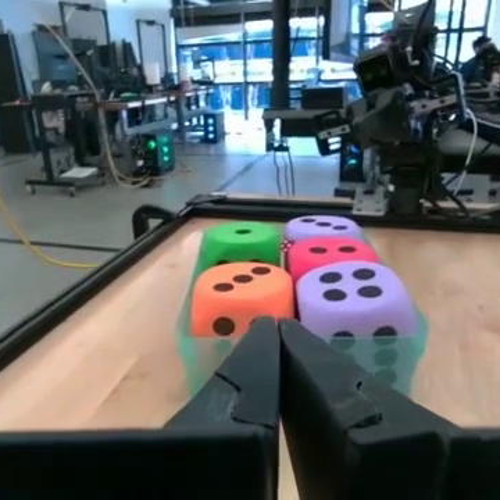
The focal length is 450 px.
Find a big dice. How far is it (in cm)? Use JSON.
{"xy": [240, 289], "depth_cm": 35.4}
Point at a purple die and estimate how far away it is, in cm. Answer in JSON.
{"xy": [309, 227], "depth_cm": 49.5}
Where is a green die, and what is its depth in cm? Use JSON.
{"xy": [238, 242], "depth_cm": 45.6}
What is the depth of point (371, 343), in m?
0.311
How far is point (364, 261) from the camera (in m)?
0.370
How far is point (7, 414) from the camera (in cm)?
35.1
